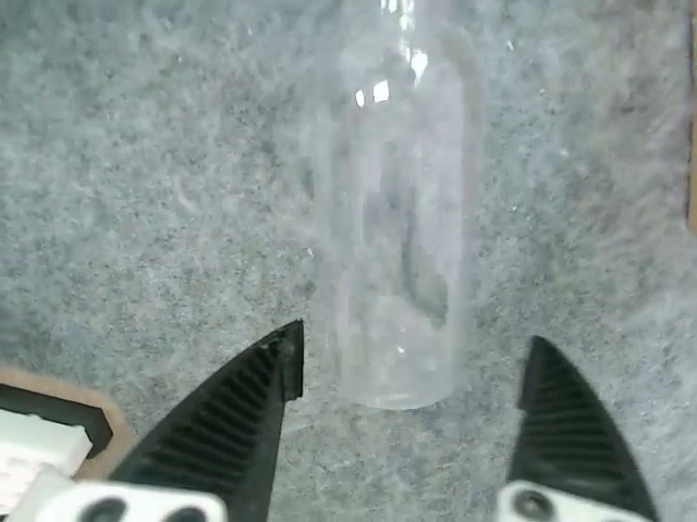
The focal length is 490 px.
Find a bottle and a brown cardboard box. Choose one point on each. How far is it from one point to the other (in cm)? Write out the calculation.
Bottle: at (398, 140), depth ≈ 15.2 cm
Brown cardboard box: at (98, 468), depth ≈ 18.6 cm
Difference in the image plane ≈ 16.0 cm
Depth difference = 18.6 - 15.2 = 3.4 cm
Straight-line distance = √(difference in the image plane² + depth difference²) = √(16.0² + 3.4²) = 16.4 cm
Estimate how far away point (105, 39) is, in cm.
13.7
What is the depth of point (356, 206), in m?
0.159
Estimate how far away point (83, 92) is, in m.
0.142
